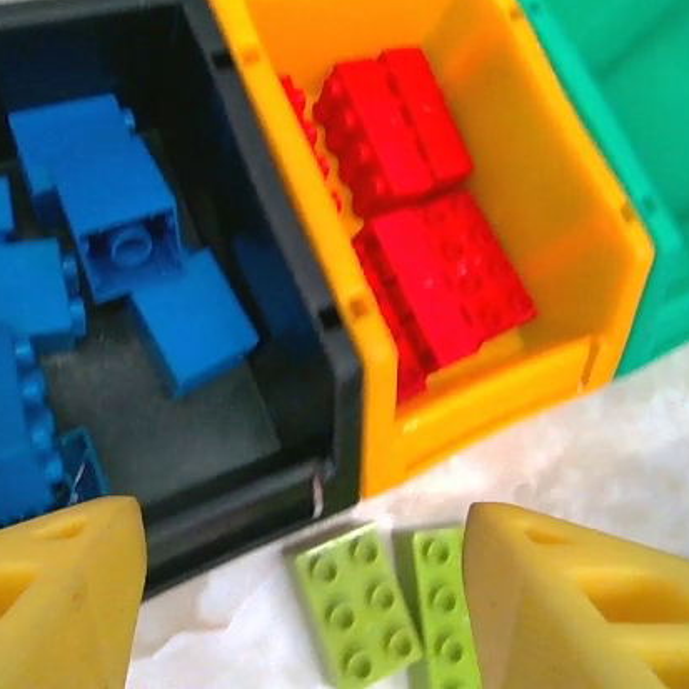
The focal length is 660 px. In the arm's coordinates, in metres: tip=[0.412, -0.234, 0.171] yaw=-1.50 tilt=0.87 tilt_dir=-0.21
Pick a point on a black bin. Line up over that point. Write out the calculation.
Black bin: at (336, 389)
Where the gripper would land: (184, 541)
Gap right in the picture ≈ 0.035 m
Gap up in the picture ≈ 0.041 m
Picture right, in the arm's axes = (cos(yaw), sin(yaw)) = (cos(-1.50), sin(-1.50)) = (0.071, -0.997)
Picture up, in the arm's axes = (-sin(yaw), cos(yaw)) = (0.997, 0.071)
Move = gap right × picture right + gap up × picture up = 0.035 × (0.071, -0.997) + 0.041 × (0.997, 0.071) = (0.043, -0.032) m
Goal = tip + move = (0.412, -0.234) + (0.043, -0.032) = (0.455, -0.266) m
Length of the move = √(0.043² + (-0.032)²) = 0.054 m
Lined up already (within 0.02 m)? 0.054 ≥ 0.02, so no
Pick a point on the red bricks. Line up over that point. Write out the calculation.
Red bricks: at (421, 206)
Where the gripper would land: (184, 541)
Gap right in the picture ≈ 0.092 m
Gap up in the picture ≈ 0.134 m
Picture right, in the arm's axes = (cos(yaw), sin(yaw)) = (cos(-1.50), sin(-1.50)) = (0.071, -0.997)
Picture up, in the arm's axes = (-sin(yaw), cos(yaw)) = (0.997, 0.071)
Move = gap right × picture right + gap up × picture up = 0.092 × (0.071, -0.997) + 0.134 × (0.997, 0.071) = (0.140, -0.082) m
Goal = tip + move = (0.412, -0.234) + (0.140, -0.082) = (0.552, -0.316) m
Length of the move = √(0.140² + (-0.082)²) = 0.162 m
Lined up already (within 0.02 m)? 0.162 ≥ 0.02, so no
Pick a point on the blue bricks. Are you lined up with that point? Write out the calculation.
Blue bricks: at (94, 247)
Where the gripper would land: (184, 541)
Gap right in the picture ≈ -0.036 m
Gap up in the picture ≈ 0.087 m
Picture right, in the arm's axes = (cos(yaw), sin(yaw)) = (cos(-1.50), sin(-1.50)) = (0.071, -0.997)
Picture up, in the arm's axes = (-sin(yaw), cos(yaw)) = (0.997, 0.071)
Move = gap right × picture right + gap up × picture up = -0.036 × (0.071, -0.997) + 0.087 × (0.997, 0.071) = (0.084, 0.042) m
Goal = tip + move = (0.412, -0.234) + (0.084, 0.042) = (0.496, -0.192) m
Length of the move = √(0.084² + 0.042²) = 0.094 m
Lined up (within 0.02 m)? 0.094 ≥ 0.02, so no
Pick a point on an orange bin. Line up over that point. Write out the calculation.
Orange bin: at (561, 247)
Where the gripper would land: (184, 541)
Gap right in the picture ≈ 0.137 m
Gap up in the picture ≈ 0.109 m
Picture right, in the arm's axes = (cos(yaw), sin(yaw)) = (cos(-1.50), sin(-1.50)) = (0.071, -0.997)
Picture up, in the arm's axes = (-sin(yaw), cos(yaw)) = (0.997, 0.071)
Move = gap right × picture right + gap up × picture up = 0.137 × (0.071, -0.997) + 0.109 × (0.997, 0.071) = (0.118, -0.129) m
Goal = tip + move = (0.412, -0.234) + (0.118, -0.129) = (0.530, -0.363) m
Length of the move = √(0.118² + (-0.129)²) = 0.175 m
Lined up already (within 0.02 m)? 0.175 ≥ 0.02, so no
